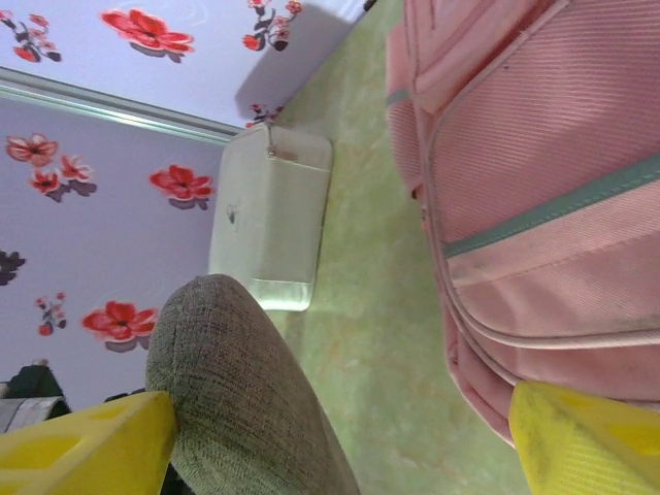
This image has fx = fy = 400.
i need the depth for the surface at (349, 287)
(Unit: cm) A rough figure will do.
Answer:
Its depth is about 48 cm.
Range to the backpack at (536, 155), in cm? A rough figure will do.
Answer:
18 cm or so.
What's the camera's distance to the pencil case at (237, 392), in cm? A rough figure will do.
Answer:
The camera is 10 cm from the pencil case at (237, 392).
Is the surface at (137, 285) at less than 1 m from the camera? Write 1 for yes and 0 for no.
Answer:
1
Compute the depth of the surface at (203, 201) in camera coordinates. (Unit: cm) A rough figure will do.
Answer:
I'd estimate 78 cm.
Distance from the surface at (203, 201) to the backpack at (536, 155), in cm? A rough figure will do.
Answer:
It comes to 70 cm.
